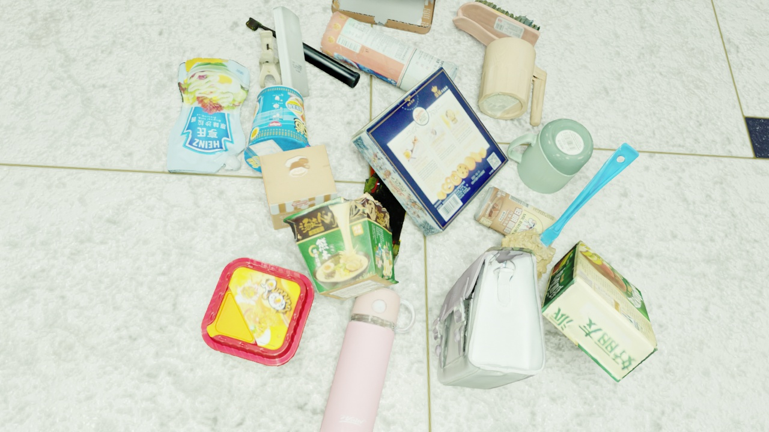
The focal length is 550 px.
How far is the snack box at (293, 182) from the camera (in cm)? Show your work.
Edge pixels: (270, 154), (287, 226)
Real size ≈ 10.6 cm
Size in the image = sqrt((287 - 270)^2 + (226 - 154)^2) = 74 px
Depth = focal length * real size / size in the image = 550 * 10.6 / 74 = 78.8 cm
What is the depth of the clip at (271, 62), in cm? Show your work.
Edge pixels: (268, 30), (275, 84)
Real size ≈ 8.4 cm
Size in the image = sqrt((275 - 268)^2 + (84 - 30)^2) = 54 px
Depth = focal length * real size / size in the image = 550 * 8.4 / 54 = 85.6 cm
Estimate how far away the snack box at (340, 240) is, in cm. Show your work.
Edge pixels: (330, 200), (363, 293)
Real size ≈ 12.7 cm
Size in the image = sqrt((363 - 330)^2 + (293 - 200)^2) = 99 px
Depth = focal length * real size / size in the image = 550 * 12.7 / 99 = 70.6 cm
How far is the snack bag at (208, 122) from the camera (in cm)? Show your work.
Edge pixels: (213, 58), (204, 173)
Real size ≈ 17.5 cm
Size in the image = sqrt((213 - 204)^2 + (173 - 58)^2) = 115 px
Depth = focal length * real size / size in the image = 550 * 17.5 / 115 = 83.7 cm
